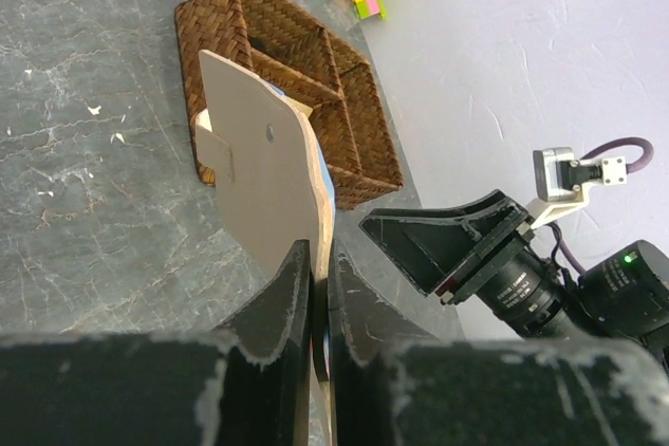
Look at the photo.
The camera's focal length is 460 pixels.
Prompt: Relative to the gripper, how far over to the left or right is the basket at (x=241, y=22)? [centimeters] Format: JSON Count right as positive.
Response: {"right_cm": -6.7}

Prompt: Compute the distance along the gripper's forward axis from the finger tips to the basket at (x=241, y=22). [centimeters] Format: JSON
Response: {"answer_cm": 27.3}

